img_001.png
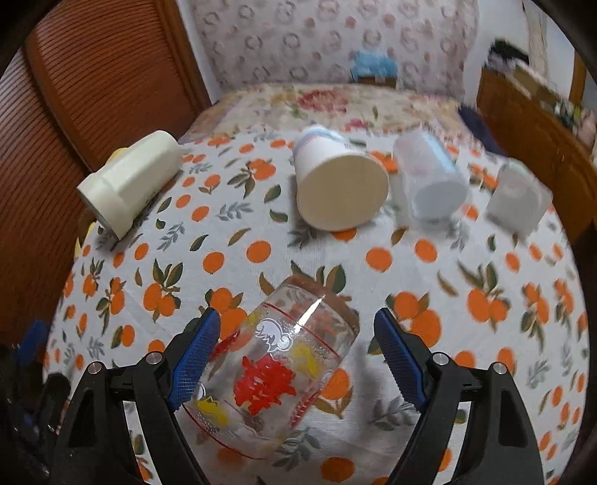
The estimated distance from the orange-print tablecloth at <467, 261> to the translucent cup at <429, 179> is 0.077 meters.
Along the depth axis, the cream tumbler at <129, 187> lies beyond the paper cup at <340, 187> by 0.043 meters.
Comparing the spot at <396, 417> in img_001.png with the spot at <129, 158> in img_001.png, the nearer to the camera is the spot at <396, 417> in img_001.png.
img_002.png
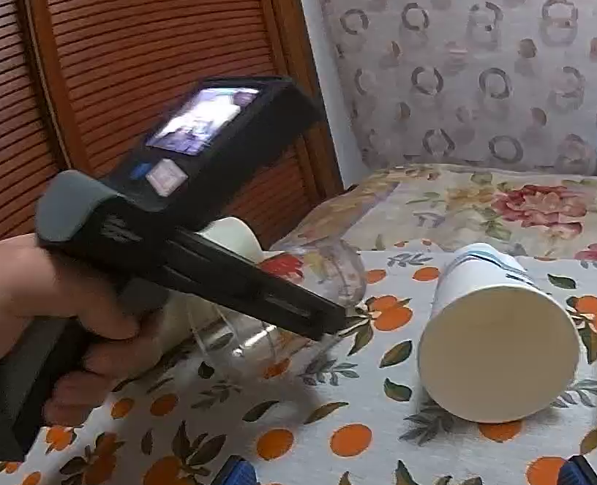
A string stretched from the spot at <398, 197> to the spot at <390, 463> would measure 1.103 meters.
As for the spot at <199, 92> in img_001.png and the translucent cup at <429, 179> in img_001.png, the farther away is the spot at <199, 92> in img_001.png.
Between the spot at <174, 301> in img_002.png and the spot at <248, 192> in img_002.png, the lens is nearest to the spot at <174, 301> in img_002.png.
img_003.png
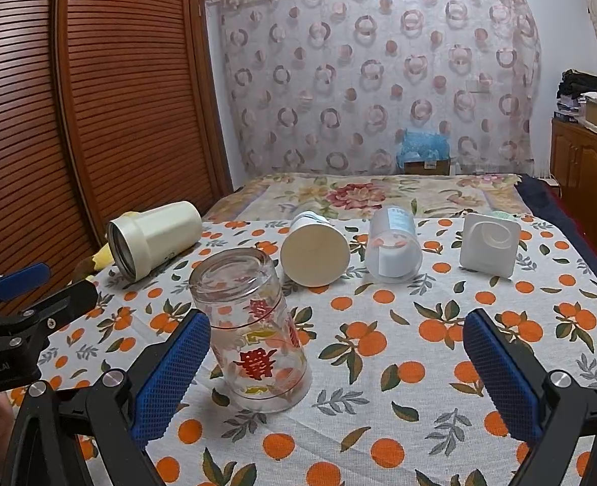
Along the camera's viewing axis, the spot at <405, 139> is 1.966 meters out.
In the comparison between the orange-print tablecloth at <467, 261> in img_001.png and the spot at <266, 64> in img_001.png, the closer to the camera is the orange-print tablecloth at <467, 261> in img_001.png.
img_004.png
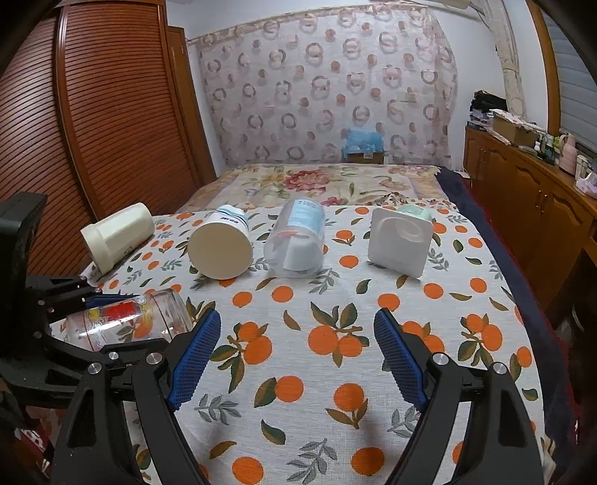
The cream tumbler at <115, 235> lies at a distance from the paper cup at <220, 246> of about 0.228 meters.
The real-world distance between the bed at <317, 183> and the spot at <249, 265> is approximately 0.958 meters.
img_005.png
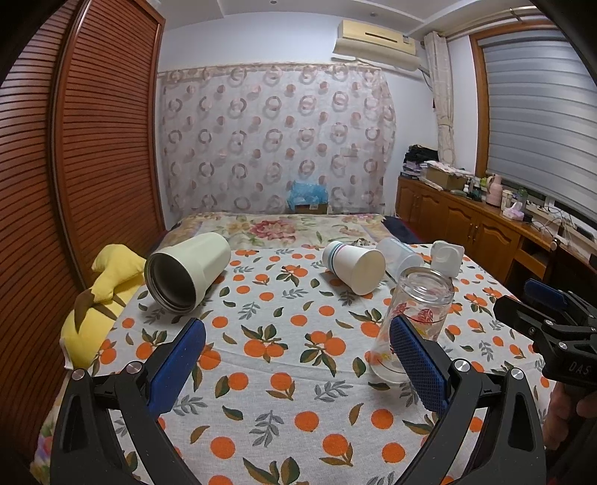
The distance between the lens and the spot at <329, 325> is 0.273 meters.
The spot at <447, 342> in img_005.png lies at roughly 0.228 meters from the camera.
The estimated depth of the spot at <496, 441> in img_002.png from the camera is 0.169 meters.
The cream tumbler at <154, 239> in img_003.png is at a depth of 0.389 meters.
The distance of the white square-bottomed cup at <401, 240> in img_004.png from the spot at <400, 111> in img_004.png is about 1.927 meters.
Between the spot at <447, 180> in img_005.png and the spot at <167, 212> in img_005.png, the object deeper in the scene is the spot at <167, 212> in img_005.png.
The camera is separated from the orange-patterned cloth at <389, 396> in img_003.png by 0.193 meters.
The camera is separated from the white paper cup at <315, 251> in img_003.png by 0.314 meters.
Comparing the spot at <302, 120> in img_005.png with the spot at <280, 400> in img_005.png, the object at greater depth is the spot at <302, 120> in img_005.png.
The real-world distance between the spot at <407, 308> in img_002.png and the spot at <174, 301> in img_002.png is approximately 0.167 meters.
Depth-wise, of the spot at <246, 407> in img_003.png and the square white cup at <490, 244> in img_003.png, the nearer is the spot at <246, 407> in img_003.png.
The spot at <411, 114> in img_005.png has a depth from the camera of 1.864 meters.
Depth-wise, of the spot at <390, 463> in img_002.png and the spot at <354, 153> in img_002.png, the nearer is the spot at <390, 463> in img_002.png.
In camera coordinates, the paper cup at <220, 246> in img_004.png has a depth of 0.228 meters.
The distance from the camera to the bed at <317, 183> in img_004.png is 1.135 meters.
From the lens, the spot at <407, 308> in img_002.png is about 0.293 meters away.
